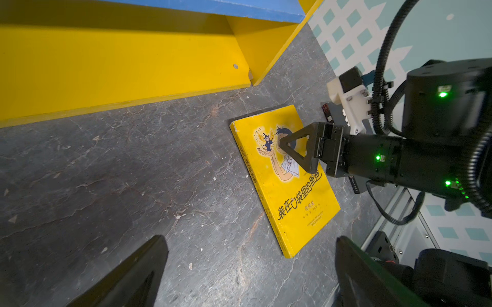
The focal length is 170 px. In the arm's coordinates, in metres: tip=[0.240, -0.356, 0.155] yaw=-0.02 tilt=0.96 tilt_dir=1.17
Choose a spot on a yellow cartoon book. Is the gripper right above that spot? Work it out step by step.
Yellow cartoon book: at (299, 203)
Going straight down, the gripper lands at: (192, 235)
Gap right in the image ≈ 0.164 m
Gap up in the image ≈ 0.042 m
Image right, in the arm's axes = (cos(yaw), sin(yaw)) = (cos(-0.02), sin(-0.02)) = (1.000, -0.020)
Image up, in the arm's axes = (-sin(yaw), cos(yaw)) = (0.020, 1.000)
Move = gap right * image right + gap up * image up = 0.164 * (1.000, -0.020) + 0.042 * (0.020, 1.000) = (0.165, 0.039) m
Target = tip + move = (0.240, -0.356) + (0.165, 0.039) = (0.405, -0.317) m
Length of the move = sqrt(0.165^2 + 0.039^2) = 0.170 m
Lined up (within 0.02 m)? 0.170 >= 0.02, so no
